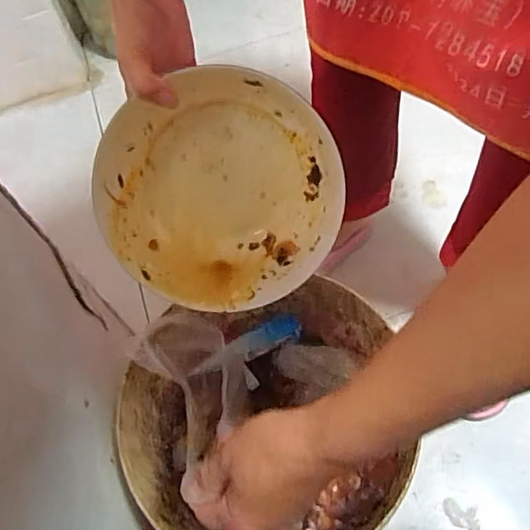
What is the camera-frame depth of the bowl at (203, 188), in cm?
46.5
